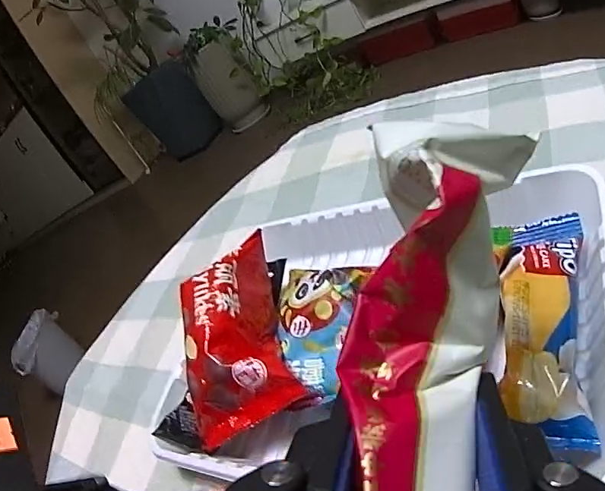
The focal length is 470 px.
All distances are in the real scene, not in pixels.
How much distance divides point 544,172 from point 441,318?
17.9 cm

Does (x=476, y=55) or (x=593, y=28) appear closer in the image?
(x=593, y=28)

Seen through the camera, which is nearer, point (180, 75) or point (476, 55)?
point (476, 55)

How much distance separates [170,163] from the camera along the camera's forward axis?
2905 mm

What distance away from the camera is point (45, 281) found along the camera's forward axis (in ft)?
9.681

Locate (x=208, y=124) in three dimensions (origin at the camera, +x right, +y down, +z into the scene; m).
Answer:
(-0.564, -0.693, 2.609)

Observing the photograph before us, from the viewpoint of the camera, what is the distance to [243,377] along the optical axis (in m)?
0.235

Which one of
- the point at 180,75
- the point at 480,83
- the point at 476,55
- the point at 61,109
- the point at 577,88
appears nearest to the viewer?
the point at 577,88

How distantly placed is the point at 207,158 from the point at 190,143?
211 mm

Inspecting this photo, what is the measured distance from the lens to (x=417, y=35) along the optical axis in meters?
2.024

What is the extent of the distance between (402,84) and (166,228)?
1231mm

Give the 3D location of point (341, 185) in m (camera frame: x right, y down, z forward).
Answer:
(0.035, -0.054, 0.420)

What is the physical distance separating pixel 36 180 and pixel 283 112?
256.3 centimetres

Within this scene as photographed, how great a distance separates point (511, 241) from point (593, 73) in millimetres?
249

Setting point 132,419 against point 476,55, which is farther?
point 476,55

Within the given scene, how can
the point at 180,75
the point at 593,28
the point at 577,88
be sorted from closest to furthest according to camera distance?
the point at 577,88, the point at 593,28, the point at 180,75

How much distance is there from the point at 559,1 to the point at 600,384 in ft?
7.075

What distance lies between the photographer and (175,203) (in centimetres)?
229.2

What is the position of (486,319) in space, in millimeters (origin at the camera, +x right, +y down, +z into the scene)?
(51, 21, 122)

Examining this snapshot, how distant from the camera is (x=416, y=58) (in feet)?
6.652

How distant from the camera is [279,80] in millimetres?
2299

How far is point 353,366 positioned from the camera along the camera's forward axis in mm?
115

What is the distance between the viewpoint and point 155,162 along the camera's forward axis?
312.1cm
